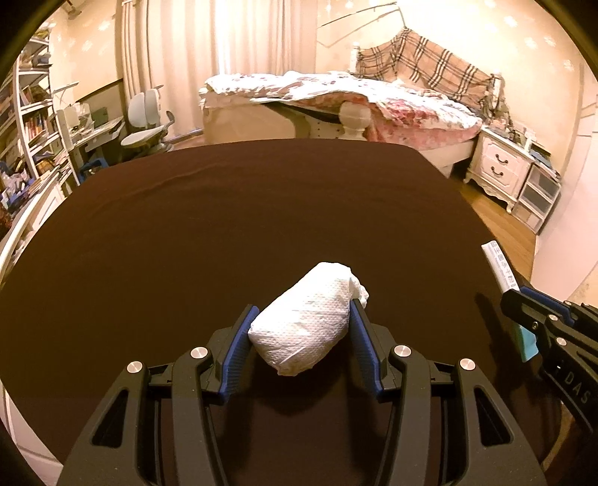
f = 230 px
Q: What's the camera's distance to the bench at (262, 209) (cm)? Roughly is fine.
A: 23 cm
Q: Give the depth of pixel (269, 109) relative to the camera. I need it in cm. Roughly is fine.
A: 86 cm
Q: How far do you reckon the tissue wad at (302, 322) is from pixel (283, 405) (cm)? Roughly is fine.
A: 5 cm
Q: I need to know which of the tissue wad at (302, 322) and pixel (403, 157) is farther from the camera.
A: Pixel (403, 157)
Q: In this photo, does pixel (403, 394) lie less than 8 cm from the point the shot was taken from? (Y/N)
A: Y
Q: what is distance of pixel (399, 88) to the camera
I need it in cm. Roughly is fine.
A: 149 cm
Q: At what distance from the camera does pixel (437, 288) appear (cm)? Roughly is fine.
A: 16 cm
